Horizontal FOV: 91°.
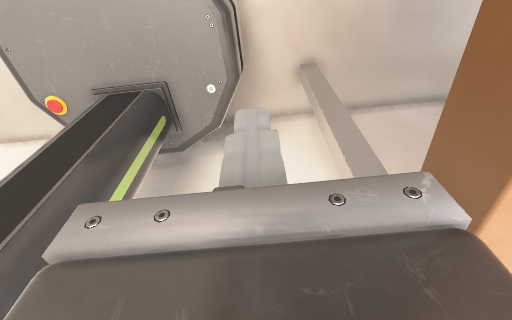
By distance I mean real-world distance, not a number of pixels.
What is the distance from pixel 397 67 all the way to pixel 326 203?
2.982 ft

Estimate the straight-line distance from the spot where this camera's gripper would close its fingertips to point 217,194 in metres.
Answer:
0.091

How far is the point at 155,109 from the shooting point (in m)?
0.530

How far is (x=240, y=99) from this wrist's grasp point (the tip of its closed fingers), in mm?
735

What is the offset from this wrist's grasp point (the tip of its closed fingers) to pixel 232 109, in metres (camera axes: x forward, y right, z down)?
(0.732, -0.081, -0.154)

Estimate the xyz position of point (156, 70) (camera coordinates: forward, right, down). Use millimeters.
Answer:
(554, -217, -196)

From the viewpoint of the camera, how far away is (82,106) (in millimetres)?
604

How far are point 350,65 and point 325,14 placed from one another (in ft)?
0.574

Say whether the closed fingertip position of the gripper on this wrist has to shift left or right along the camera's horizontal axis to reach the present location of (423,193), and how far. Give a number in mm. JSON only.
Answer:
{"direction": "right", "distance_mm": 48}

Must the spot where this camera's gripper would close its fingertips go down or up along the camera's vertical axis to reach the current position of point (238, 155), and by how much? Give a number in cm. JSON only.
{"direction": "down", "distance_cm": 2.2}

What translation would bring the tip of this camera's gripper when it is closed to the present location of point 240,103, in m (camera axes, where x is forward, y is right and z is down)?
(0.718, -0.052, -0.172)

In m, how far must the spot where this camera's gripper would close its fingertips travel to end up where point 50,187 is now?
0.301

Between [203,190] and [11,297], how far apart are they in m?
0.428

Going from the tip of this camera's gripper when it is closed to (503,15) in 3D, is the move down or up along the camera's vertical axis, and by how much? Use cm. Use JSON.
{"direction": "up", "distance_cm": 3.0}

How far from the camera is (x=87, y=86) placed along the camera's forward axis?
1.886 ft

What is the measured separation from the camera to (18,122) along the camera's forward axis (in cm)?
92.1

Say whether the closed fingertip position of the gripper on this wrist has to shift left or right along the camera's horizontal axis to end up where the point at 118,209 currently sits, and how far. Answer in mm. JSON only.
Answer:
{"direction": "left", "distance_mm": 40}

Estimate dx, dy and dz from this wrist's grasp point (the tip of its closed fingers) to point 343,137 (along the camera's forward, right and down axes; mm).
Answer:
(287, 157, -16)

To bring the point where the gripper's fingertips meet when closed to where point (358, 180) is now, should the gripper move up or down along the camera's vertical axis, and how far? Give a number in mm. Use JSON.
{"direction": "down", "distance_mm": 30}

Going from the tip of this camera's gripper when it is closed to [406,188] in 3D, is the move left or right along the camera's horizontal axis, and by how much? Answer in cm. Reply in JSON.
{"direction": "right", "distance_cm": 4.4}
